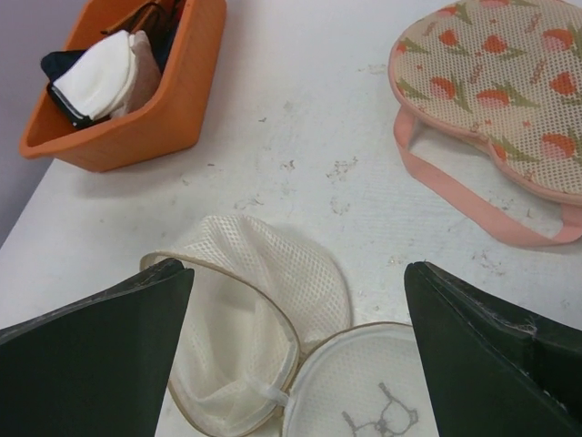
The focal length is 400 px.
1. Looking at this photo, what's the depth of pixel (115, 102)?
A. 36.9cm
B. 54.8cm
B
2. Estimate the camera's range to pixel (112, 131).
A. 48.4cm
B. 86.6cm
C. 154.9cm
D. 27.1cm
A
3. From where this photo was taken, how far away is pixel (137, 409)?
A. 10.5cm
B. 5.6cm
A
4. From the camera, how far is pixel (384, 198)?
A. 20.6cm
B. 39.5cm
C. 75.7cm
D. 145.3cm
B
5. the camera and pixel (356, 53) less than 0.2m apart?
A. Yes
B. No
B
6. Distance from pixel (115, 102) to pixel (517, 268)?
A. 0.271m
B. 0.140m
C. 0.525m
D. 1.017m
C
